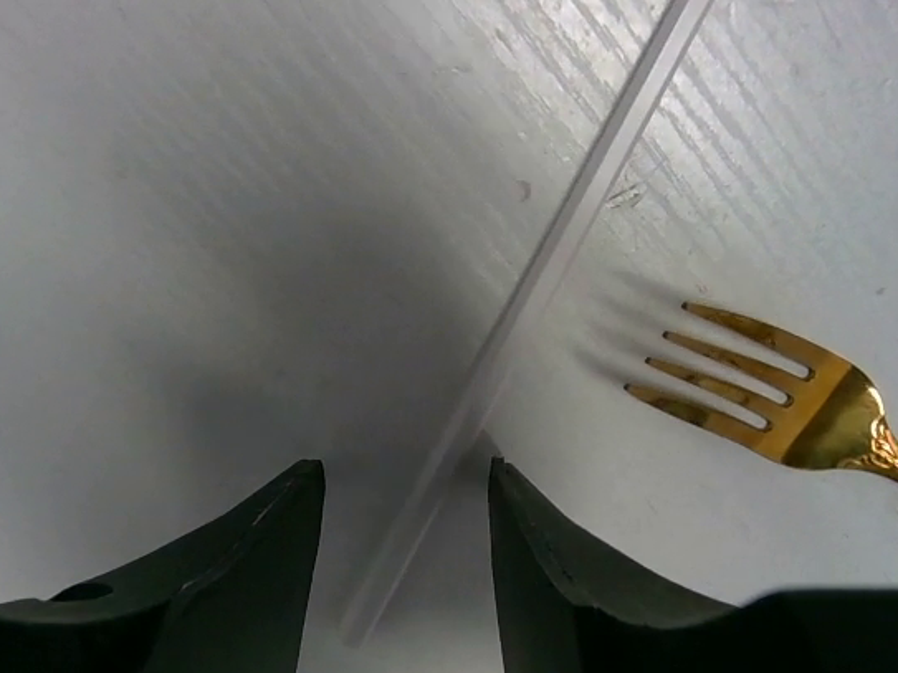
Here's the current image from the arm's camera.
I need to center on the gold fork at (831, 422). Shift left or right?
Right
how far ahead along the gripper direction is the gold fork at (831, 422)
About 0.6 cm
